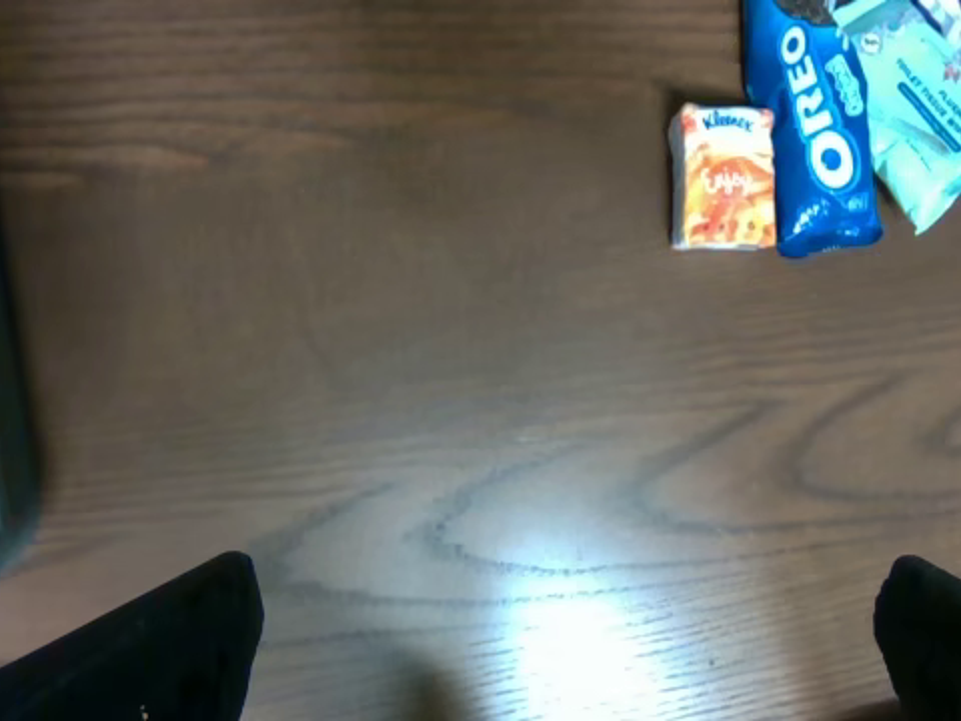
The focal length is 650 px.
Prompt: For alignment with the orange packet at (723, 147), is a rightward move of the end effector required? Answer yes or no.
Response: yes

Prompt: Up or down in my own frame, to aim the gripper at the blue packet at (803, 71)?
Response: up

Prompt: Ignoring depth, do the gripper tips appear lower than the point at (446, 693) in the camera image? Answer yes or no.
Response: no

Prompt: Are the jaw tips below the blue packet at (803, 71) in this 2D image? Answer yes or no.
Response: yes

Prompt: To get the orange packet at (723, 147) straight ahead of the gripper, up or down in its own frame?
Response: up

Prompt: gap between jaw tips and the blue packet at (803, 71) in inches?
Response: 13.1 inches

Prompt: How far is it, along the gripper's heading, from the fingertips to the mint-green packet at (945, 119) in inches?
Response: 11.7 inches

